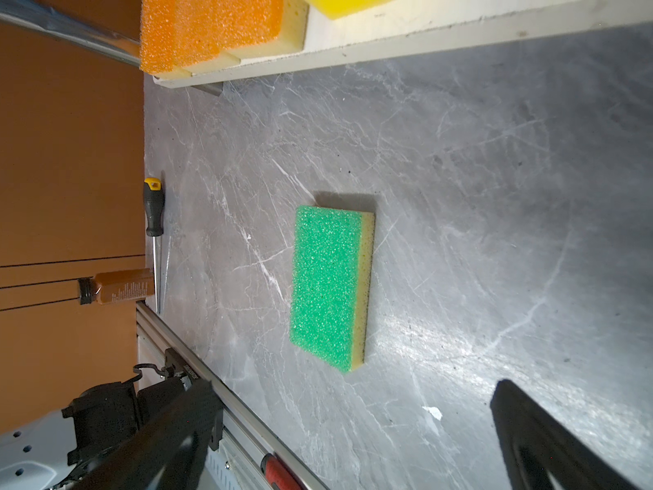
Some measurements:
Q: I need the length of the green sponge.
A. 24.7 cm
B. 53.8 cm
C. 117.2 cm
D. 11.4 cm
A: D. 11.4 cm
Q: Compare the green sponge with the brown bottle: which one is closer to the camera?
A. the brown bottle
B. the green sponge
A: B. the green sponge
